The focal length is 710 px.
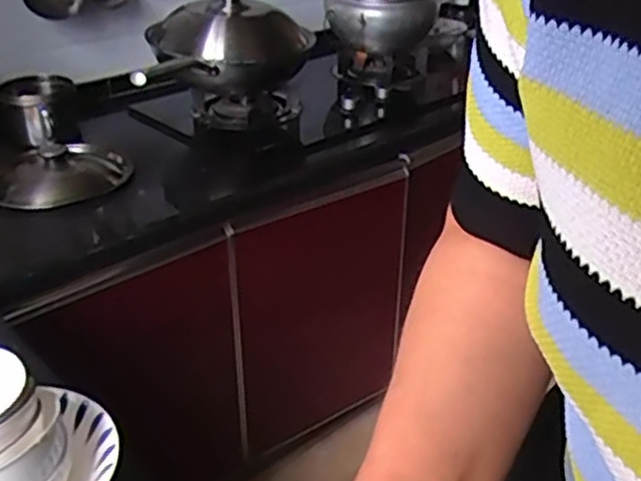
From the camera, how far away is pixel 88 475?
0.616 meters

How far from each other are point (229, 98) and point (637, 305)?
1383 mm

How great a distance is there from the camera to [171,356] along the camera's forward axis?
1.297 metres

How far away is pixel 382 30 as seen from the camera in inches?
65.19

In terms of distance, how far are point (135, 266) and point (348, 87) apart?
80.7 centimetres

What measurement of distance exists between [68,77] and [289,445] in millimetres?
927

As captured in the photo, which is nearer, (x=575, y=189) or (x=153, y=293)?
(x=575, y=189)

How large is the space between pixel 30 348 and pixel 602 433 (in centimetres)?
96.8

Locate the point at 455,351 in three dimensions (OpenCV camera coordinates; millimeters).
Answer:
(63, 52, 333)

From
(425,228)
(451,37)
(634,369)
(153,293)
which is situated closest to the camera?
(634,369)

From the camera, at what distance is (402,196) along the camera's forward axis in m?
1.492

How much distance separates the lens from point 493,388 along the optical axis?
319 millimetres

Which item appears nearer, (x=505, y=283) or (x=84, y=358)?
(x=505, y=283)

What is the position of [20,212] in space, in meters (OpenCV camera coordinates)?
(-0.448, -0.042, 1.071)

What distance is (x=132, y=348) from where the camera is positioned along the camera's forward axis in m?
1.218

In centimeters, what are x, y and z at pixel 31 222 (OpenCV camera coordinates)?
(-44.0, -2.7, 109.2)

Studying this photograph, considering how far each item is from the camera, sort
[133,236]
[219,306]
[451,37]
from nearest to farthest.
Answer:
[133,236], [219,306], [451,37]

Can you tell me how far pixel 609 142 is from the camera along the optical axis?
21.2 cm

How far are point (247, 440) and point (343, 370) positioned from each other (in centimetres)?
26.4

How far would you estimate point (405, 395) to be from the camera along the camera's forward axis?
1.054 feet

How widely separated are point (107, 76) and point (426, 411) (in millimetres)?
1460

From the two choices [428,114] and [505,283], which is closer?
[505,283]

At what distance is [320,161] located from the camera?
138.5 cm
